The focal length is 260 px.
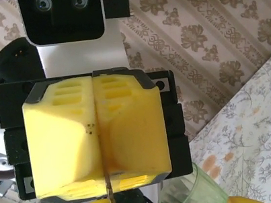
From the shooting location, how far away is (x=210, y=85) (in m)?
0.69

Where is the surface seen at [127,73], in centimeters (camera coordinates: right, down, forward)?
(-0.4, -1.4, 13.5)

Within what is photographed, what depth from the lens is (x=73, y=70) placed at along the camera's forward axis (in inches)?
6.52

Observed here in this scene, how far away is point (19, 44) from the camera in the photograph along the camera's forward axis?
22.8cm

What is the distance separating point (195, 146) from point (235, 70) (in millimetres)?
230

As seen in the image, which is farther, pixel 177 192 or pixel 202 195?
pixel 177 192

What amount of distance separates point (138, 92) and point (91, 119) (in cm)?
2.8

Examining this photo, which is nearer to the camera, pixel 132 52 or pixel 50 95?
pixel 50 95

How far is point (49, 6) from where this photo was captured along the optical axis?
0.14 m

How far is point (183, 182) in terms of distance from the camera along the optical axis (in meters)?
0.38

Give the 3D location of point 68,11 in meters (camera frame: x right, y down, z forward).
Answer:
(-0.035, -0.047, 0.145)

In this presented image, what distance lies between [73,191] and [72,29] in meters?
0.09

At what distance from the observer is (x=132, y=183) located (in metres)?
0.10

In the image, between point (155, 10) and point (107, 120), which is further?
point (155, 10)

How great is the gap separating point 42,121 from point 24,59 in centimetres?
15.5

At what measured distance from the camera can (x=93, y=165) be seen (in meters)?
0.07

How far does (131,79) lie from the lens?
0.395ft
